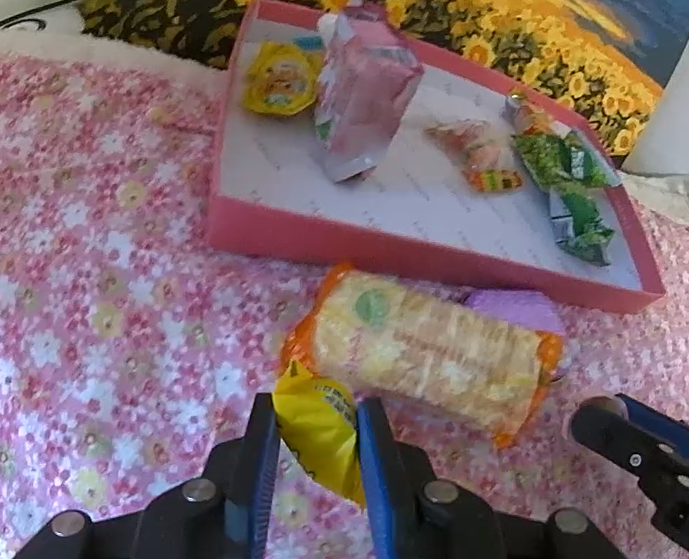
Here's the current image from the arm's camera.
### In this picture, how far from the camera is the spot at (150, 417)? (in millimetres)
Roughly 129 mm

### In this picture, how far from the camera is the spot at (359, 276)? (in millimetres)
Roughly 158 mm

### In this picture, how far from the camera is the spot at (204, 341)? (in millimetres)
Roughly 149 mm

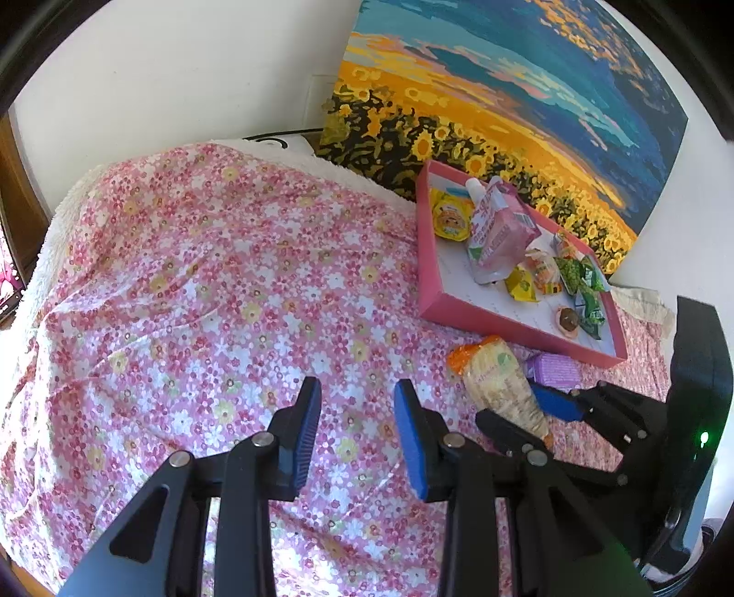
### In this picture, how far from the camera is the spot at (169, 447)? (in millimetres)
Roughly 109 mm

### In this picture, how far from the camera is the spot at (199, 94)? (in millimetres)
Roughly 179 mm

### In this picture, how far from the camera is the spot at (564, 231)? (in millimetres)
Roughly 278 mm

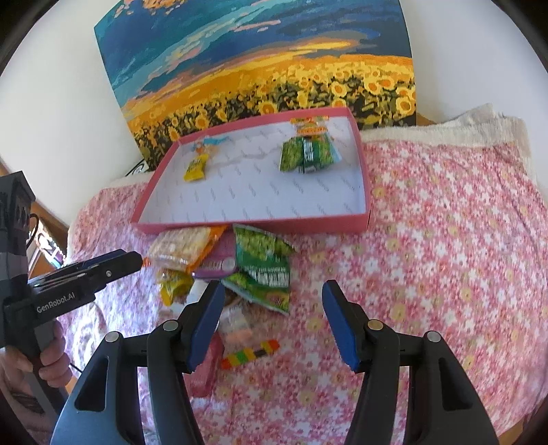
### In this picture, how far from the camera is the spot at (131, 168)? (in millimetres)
Roughly 412 mm

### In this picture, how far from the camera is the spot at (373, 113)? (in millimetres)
Roughly 239 mm

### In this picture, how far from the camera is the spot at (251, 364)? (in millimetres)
Roughly 144 mm

